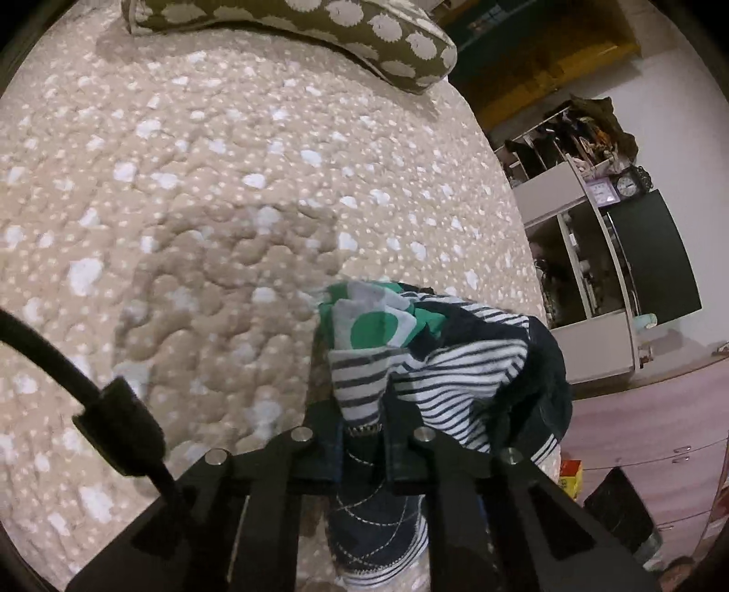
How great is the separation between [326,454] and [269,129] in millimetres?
183

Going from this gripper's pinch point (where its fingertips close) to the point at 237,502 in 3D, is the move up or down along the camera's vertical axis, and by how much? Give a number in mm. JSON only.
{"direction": "down", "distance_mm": 18}

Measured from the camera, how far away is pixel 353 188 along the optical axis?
0.588ft

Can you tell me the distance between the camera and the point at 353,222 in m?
0.17

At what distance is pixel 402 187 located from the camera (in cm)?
21.2

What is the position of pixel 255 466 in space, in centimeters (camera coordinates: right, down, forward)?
(-2.8, 4.2, 6.2)

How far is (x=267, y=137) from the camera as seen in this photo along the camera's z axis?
0.15m

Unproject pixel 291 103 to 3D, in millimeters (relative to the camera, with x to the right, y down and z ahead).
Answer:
(-54, -155, 168)

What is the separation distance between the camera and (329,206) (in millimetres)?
161

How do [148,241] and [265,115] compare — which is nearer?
[148,241]

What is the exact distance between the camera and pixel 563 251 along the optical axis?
1297mm

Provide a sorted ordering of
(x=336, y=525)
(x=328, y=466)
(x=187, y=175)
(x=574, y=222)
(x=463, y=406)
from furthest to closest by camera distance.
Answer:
(x=574, y=222) > (x=463, y=406) > (x=187, y=175) > (x=336, y=525) > (x=328, y=466)

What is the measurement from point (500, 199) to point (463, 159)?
73 millimetres

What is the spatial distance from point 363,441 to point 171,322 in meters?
0.09

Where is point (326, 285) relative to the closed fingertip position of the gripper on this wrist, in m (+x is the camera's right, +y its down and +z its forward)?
(-0.018, -0.046, 0.016)

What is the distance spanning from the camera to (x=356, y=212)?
173 mm

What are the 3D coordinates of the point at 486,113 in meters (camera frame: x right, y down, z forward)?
(1.104, -1.726, 1.877)

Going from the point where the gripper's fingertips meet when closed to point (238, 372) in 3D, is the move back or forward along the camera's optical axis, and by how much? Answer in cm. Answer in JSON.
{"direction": "back", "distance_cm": 2.2}

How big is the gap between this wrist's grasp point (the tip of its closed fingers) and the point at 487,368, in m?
0.07

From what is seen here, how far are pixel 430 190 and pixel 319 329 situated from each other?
0.17 meters

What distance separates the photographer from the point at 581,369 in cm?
99.8

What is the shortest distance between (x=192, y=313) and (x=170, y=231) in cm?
4.0

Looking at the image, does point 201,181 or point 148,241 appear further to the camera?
point 201,181

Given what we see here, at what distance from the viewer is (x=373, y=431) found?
9.6 cm

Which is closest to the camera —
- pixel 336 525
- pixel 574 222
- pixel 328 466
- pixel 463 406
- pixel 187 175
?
pixel 328 466

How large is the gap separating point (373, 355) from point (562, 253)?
1700 mm

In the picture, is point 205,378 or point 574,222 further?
point 574,222
